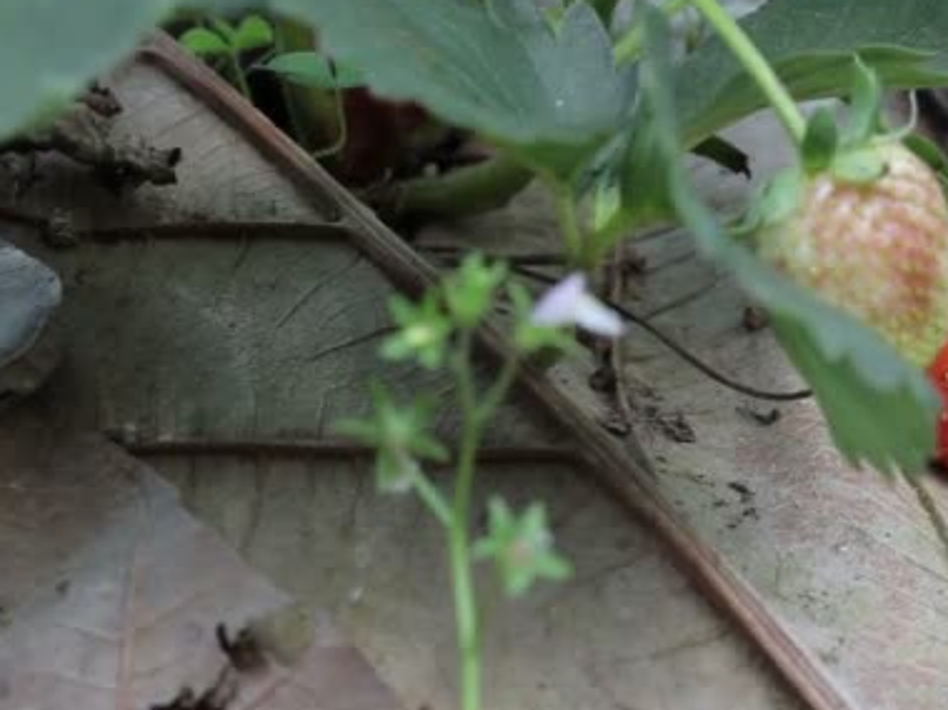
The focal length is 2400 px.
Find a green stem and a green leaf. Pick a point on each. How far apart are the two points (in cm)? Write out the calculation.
Green stem: pixel (456, 191), depth ≈ 33.8 cm
Green leaf: pixel (801, 321), depth ≈ 23.3 cm
Gap in the image plane ≈ 4.6 cm
Depth gap = 33.8 - 23.3 = 10.5 cm
Distance = √(gap in the image plane² + depth gap²) = √(4.6² + 10.5²) = 11.5 cm
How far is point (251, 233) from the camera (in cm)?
30.5
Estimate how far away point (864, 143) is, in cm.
26.9
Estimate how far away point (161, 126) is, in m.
0.320
